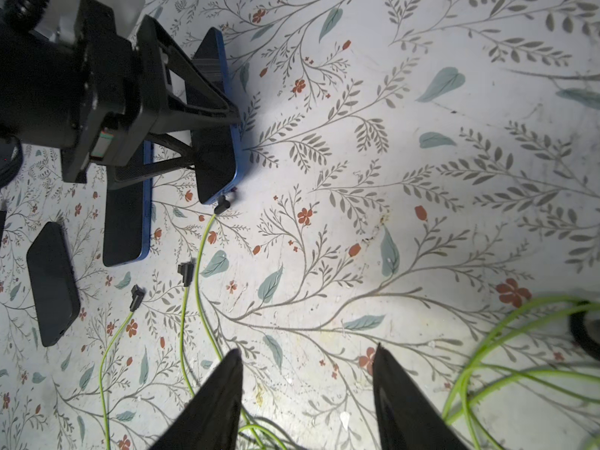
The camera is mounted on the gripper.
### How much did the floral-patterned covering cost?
I can't tell its price from a photo.

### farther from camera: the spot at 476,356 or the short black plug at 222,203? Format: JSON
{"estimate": "short black plug at 222,203"}

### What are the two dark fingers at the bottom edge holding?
Nothing, they look empty

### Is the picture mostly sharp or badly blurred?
Mostly sharp

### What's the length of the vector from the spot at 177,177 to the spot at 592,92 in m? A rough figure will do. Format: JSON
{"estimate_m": 0.33}

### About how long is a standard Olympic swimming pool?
An Olympic swimming pool is 50 metres long.

